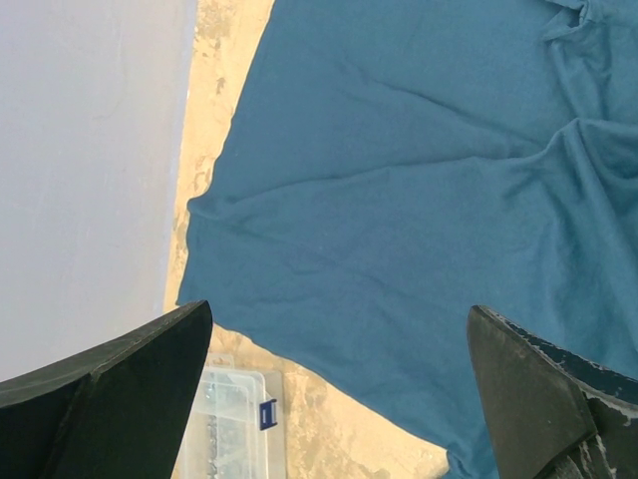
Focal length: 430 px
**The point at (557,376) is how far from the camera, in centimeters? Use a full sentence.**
The point at (557,376) has a depth from the camera of 8 cm.

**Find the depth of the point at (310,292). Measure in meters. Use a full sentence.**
Measured from the camera, the point at (310,292) is 0.46 m away.

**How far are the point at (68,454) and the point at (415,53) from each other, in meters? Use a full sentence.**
As the crow flies, the point at (68,454) to the point at (415,53) is 0.41 m.

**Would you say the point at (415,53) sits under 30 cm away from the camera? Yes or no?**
no

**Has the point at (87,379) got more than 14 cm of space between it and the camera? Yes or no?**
no

